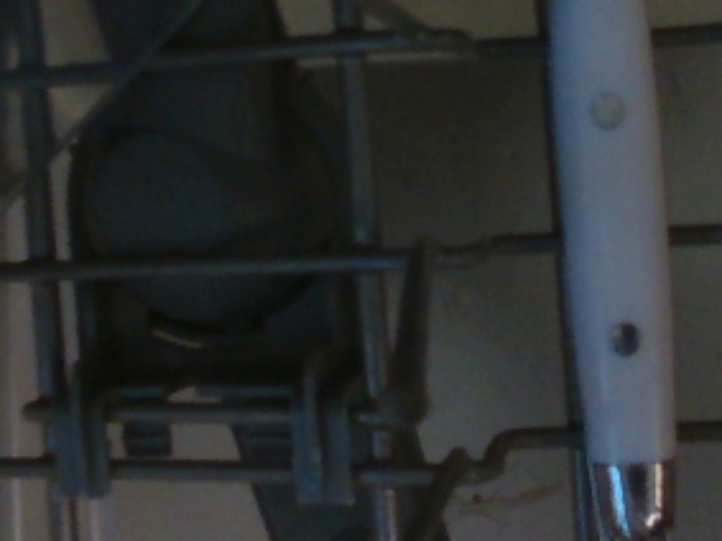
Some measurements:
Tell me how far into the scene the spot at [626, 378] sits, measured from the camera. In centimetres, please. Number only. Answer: 22.9
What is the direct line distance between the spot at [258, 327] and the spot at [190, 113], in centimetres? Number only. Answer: 4.1
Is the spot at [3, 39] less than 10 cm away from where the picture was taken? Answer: no
